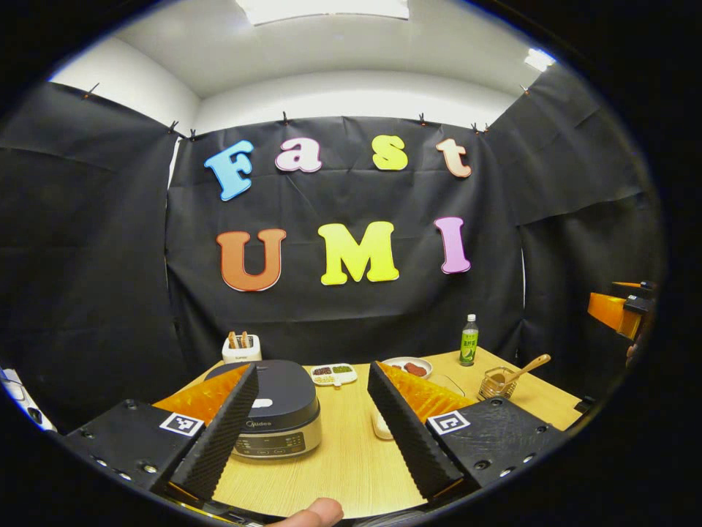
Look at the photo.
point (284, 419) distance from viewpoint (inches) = 9.8
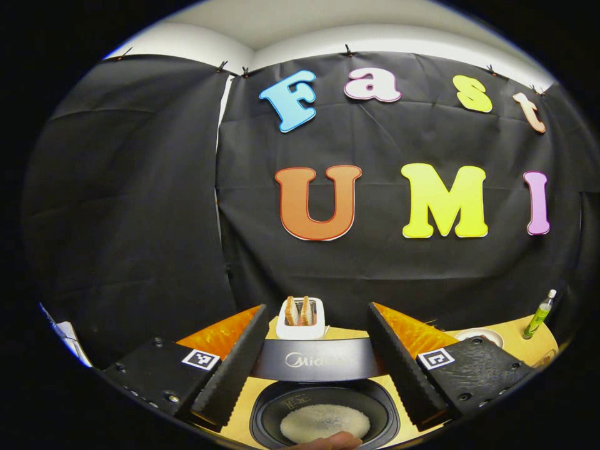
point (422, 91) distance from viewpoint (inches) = 19.5
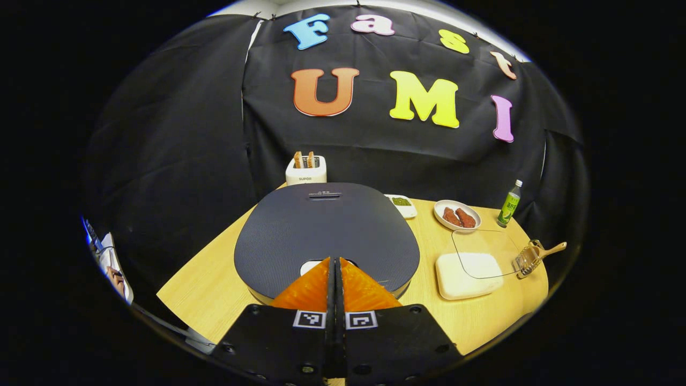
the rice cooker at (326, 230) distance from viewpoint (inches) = 7.4
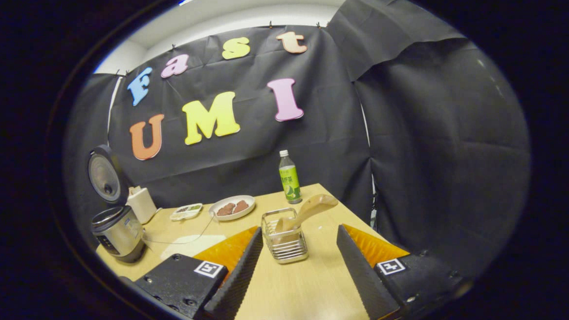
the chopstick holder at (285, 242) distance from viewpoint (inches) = 9.8
